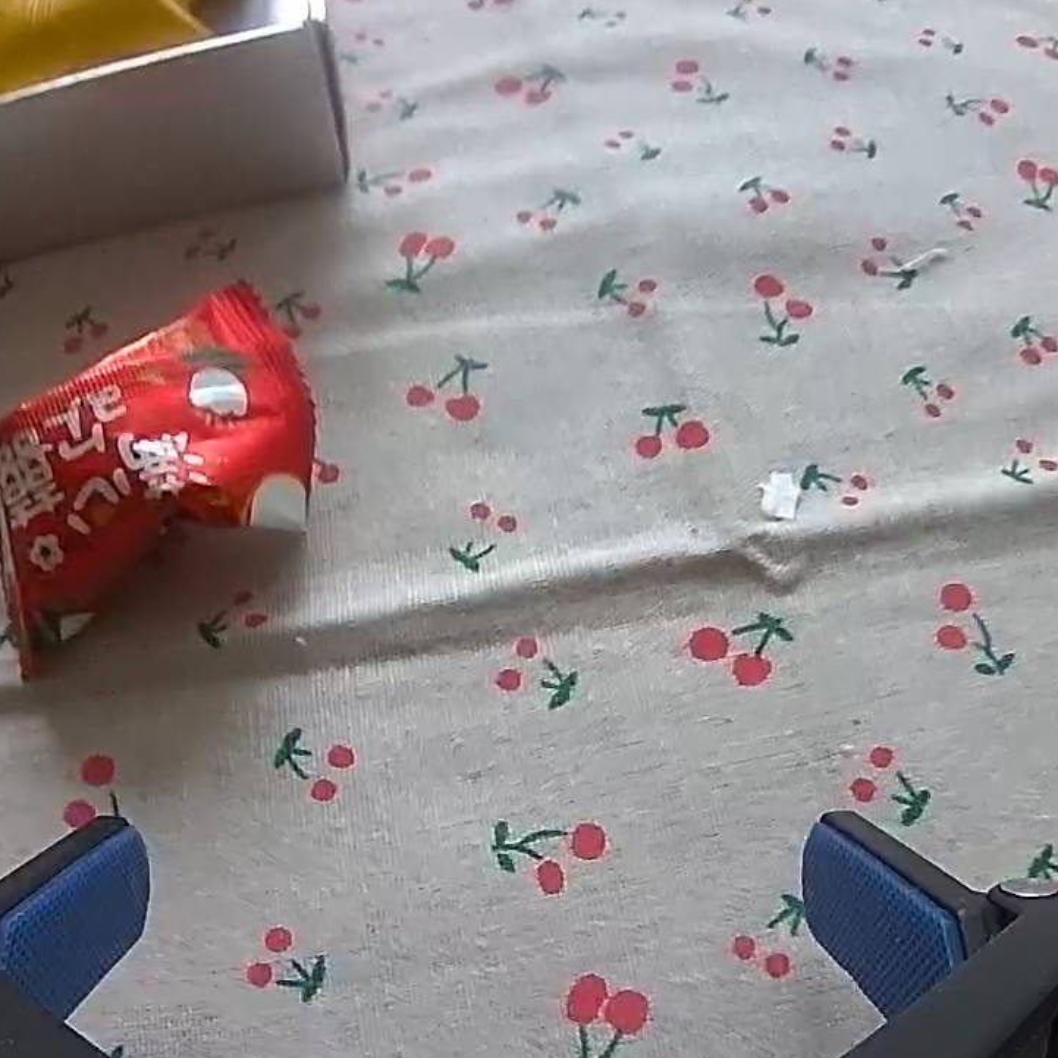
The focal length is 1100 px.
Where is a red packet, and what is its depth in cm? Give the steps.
Location: (194, 420)
Edges: (0, 551), (306, 384)
Size in the image = sqrt((306 - 0)**2 + (551 - 384)**2) = 349 px
Physical size ~ 6.1 cm
Distance = focal length * physical size / size in the image = 1100 * 6.1 / 349 = 19.2 cm
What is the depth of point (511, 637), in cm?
18.6
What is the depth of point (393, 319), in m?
0.221
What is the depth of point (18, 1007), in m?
0.071
